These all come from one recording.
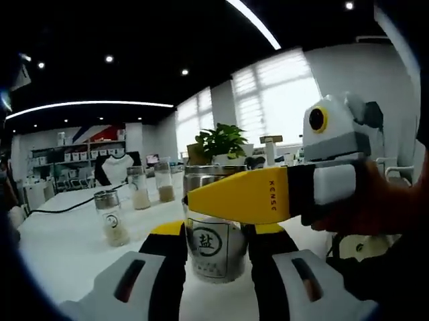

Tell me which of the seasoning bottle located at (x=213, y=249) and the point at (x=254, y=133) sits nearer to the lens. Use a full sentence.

Checking the seasoning bottle located at (x=213, y=249) against the point at (x=254, y=133), the one with less depth is the seasoning bottle located at (x=213, y=249).

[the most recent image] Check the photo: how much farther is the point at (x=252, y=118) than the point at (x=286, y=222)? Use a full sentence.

The point at (x=252, y=118) is more remote from the camera than the point at (x=286, y=222) by 93.3 inches.

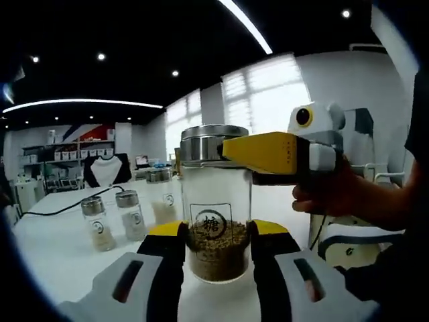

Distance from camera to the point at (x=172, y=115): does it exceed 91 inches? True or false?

true

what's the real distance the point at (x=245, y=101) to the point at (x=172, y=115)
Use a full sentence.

The distance of the point at (x=245, y=101) from the point at (x=172, y=115) is about 95.4 inches.

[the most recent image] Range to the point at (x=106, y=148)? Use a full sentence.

Measured from the camera, the point at (x=106, y=148) is 143.1 inches away.

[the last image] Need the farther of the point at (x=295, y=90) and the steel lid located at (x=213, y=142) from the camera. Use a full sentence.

Between the point at (x=295, y=90) and the steel lid located at (x=213, y=142), the object deeper in the scene is the point at (x=295, y=90).

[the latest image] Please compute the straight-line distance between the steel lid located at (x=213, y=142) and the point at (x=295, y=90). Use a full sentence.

A straight line from the steel lid located at (x=213, y=142) to the point at (x=295, y=90) would be 100.2 inches long.

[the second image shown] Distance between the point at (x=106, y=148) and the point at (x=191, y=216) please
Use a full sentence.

The point at (x=106, y=148) and the point at (x=191, y=216) are 203.4 inches apart.

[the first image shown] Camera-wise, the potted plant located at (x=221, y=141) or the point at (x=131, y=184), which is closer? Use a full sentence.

In the depth comparison of the potted plant located at (x=221, y=141) and the point at (x=131, y=184), the closer one is the point at (x=131, y=184).

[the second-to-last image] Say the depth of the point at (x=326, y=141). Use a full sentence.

Seen from the camera, the point at (x=326, y=141) lies at a depth of 4.1 inches.

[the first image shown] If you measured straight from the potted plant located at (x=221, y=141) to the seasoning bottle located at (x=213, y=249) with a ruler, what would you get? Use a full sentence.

The Euclidean distance from the potted plant located at (x=221, y=141) to the seasoning bottle located at (x=213, y=249) measures 36.4 inches.

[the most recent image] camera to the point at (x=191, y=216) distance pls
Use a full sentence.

Measured from the camera, the point at (x=191, y=216) is 3.4 inches away.

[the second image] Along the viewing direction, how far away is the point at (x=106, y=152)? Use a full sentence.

From where the picture was taken, the point at (x=106, y=152) is about 140.5 inches away.

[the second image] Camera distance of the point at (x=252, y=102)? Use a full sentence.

Along the camera's viewing axis, the point at (x=252, y=102) is 95.9 inches out.

